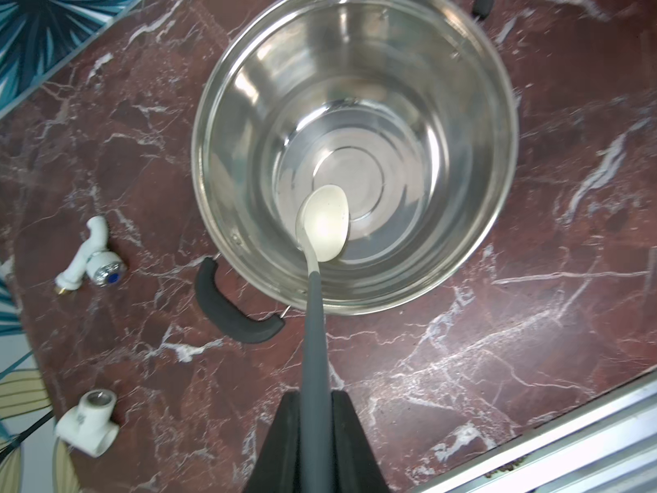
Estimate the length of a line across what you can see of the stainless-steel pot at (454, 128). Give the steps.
Actual size ≈ 25.9 cm
Edge pixels: (191, 157), (516, 157)
Size in pixels = 516 − 191 = 325 px
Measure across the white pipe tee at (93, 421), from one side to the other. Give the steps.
Actual size ≈ 6.4 cm
Edge pixels: (76, 405), (113, 440)
Size in pixels = √((113 − 76)² + (440 − 405)²) = 51 px
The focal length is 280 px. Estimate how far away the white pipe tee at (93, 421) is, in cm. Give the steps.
Distance = focal length × actual size / size in pixels = 280 × 6.4 / 51 = 35.1 cm
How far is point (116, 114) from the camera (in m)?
0.403
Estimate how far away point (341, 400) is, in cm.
8.7
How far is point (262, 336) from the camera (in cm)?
21.9
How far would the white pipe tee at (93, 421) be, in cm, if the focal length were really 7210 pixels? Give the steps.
Distance = focal length × actual size / size in pixels = 7210 × 6.4 / 51 = 904.8 cm
